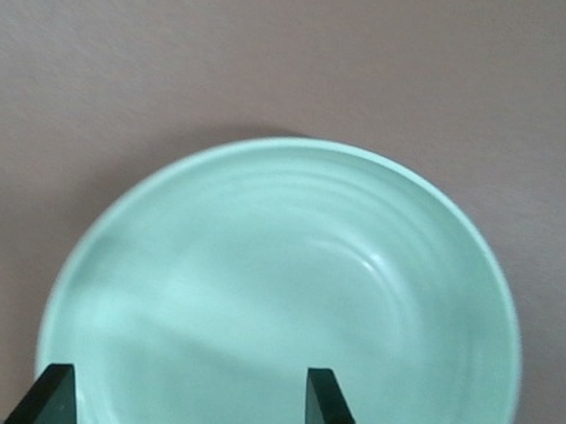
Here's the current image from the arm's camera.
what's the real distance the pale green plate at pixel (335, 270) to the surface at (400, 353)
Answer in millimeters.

50mm or so.

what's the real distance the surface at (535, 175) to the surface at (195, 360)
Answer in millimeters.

177mm or so.

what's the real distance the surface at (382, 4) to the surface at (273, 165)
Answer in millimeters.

85mm or so.

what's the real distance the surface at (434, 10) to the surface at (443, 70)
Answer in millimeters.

26mm or so.

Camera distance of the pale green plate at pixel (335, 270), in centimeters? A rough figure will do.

The camera is 25cm from the pale green plate at pixel (335, 270).

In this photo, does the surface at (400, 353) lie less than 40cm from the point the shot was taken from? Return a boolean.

True

